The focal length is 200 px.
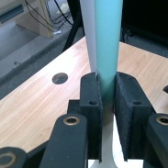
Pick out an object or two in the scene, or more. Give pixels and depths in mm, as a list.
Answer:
- handle (107,23): 78 mm

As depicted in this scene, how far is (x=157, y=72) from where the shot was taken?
0.569 meters

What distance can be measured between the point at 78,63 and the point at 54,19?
5.014ft

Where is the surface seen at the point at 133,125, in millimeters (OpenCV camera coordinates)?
(19, 16, 77)

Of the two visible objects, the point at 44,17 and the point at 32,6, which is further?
the point at 44,17

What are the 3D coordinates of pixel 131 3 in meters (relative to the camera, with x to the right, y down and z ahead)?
(0.369, -0.625, 1.514)

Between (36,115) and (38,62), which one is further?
(38,62)

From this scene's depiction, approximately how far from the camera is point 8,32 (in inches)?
81.25

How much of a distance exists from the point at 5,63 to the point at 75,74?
127.5 cm

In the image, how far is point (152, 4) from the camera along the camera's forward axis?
1398 mm

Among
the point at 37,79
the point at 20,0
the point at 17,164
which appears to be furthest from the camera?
the point at 20,0

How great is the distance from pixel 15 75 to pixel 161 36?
1.187 m

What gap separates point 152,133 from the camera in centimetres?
6.6

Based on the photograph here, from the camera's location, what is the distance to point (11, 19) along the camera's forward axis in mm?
1533

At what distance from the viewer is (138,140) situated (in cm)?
8.1

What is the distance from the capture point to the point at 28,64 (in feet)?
5.496

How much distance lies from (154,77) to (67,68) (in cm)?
26.6

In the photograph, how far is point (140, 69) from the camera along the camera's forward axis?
58.6cm
